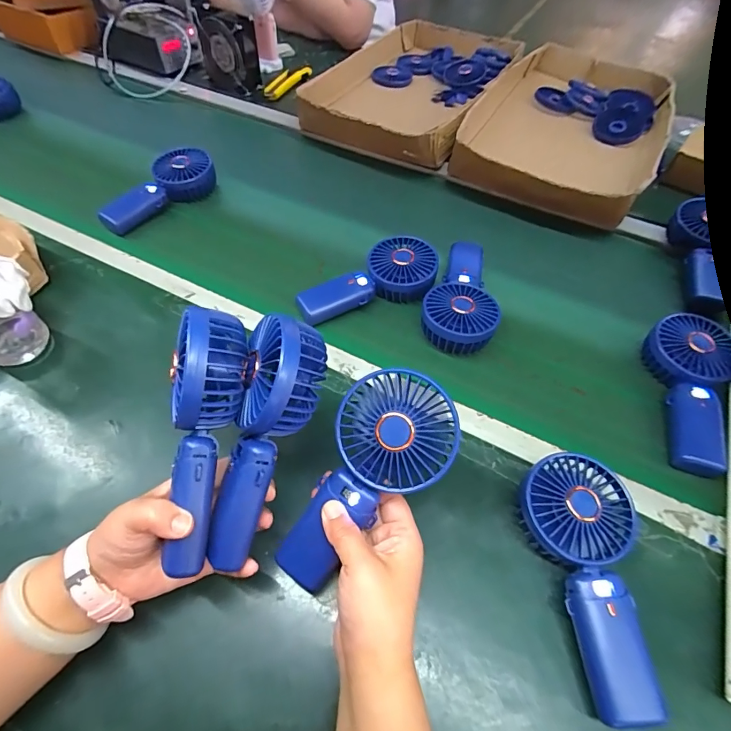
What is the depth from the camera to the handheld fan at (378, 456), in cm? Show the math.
Edge pixels: (275, 561), (450, 399)
True size across the line of sight ≈ 17.8 cm
Apparent size = √((450 - 275)² + (561 - 399)²) = 238 px
Focal length ≈ 420 px
Distance = focal length × true size / apparent size = 420 × 17.8 / 238 = 31.4 cm
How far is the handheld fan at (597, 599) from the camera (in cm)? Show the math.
Edge pixels: (556, 453), (658, 725)
True size across the line of sight ≈ 22.9 cm
Apparent size = √((658 - 556)² + (725 - 453)²) = 290 px
Distance = focal length × true size / apparent size = 420 × 22.9 / 290 = 33.2 cm
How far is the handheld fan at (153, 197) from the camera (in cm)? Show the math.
Edge pixels: (98, 216), (213, 163)
True size across the line of sight ≈ 18.9 cm
Apparent size = √((213 - 98)² + (216 - 163)²) = 127 px
Distance = focal length × true size / apparent size = 420 × 18.9 / 127 = 62.5 cm
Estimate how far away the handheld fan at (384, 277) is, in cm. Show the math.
Edge pixels: (296, 295), (438, 260)
True size across the line of sight ≈ 18.2 cm
Apparent size = √((438 - 296)² + (295 - 260)²) = 146 px
Distance = focal length × true size / apparent size = 420 × 18.2 / 146 = 52.4 cm
